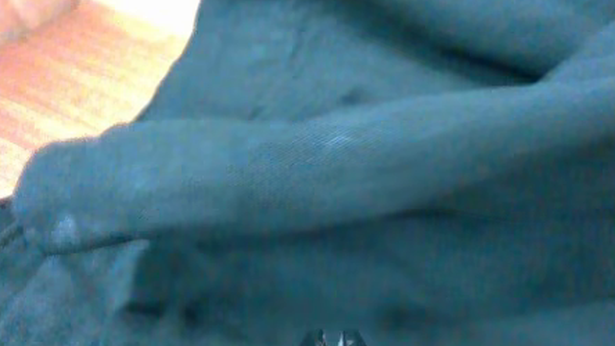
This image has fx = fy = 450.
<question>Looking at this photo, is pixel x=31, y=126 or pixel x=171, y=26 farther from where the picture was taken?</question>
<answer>pixel x=171, y=26</answer>
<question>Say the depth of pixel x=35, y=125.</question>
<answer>11.6 inches</answer>
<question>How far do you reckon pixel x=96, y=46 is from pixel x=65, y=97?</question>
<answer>2.3 inches</answer>
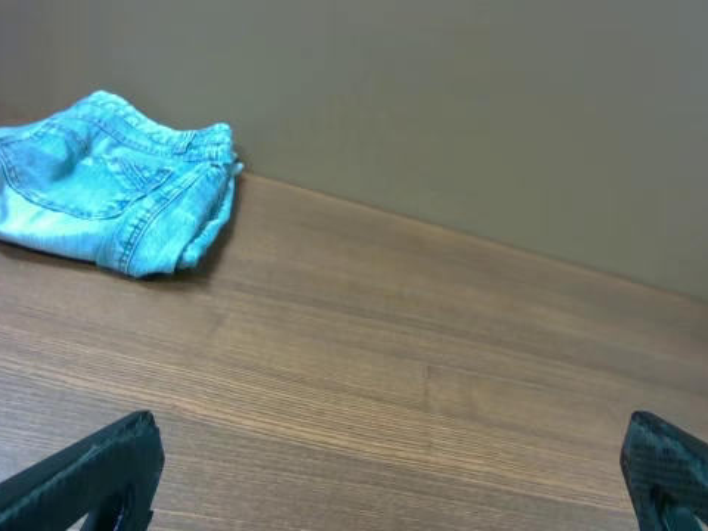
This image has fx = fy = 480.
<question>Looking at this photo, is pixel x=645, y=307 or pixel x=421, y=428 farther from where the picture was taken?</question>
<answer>pixel x=645, y=307</answer>
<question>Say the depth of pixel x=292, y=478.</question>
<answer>10.7 inches</answer>
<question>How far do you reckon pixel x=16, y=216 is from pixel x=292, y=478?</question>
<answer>11.1 inches</answer>
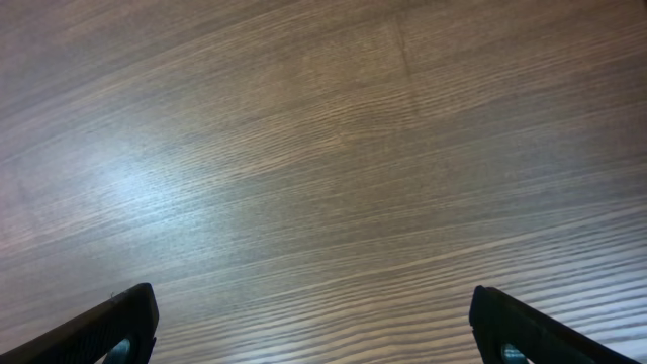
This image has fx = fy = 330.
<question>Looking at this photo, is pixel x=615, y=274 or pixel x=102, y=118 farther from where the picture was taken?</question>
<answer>pixel x=102, y=118</answer>
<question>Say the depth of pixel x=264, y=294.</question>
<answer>12.8 inches</answer>
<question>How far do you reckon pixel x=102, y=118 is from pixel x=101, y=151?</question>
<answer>1.4 inches</answer>
